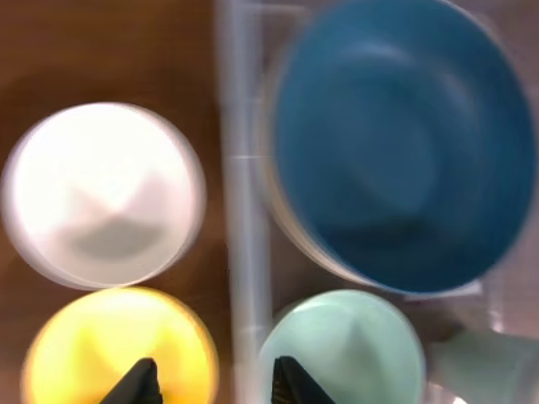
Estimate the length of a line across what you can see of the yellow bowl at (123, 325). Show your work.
Real size ≈ 12.7 cm
Edge pixels: (24, 363), (217, 378)
Size in pixels = √((217 - 24)² + (378 - 363)²) = 194 px
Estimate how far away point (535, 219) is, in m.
0.379
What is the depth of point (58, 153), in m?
0.300
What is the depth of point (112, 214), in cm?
32.2
